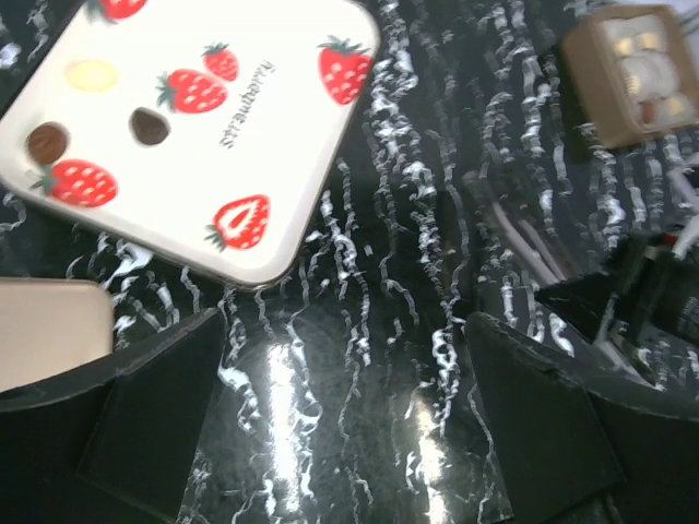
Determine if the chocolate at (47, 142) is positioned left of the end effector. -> yes
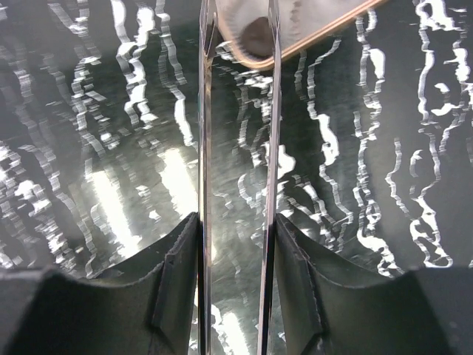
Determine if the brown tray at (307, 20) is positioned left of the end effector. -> no
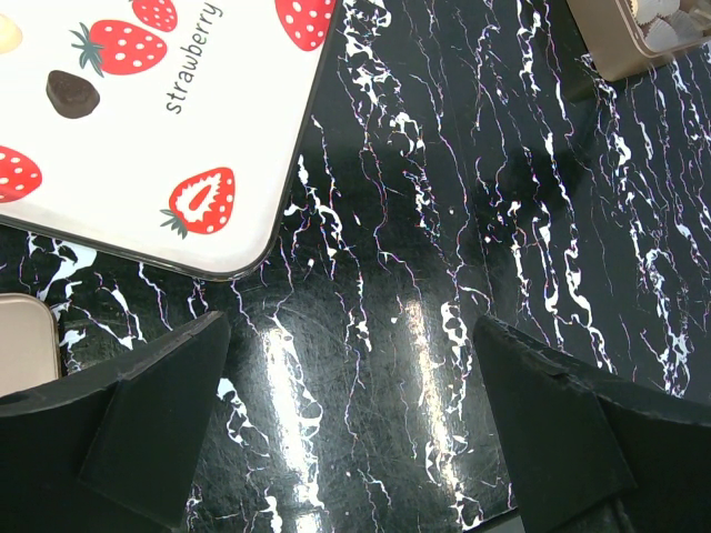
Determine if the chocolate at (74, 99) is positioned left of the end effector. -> yes
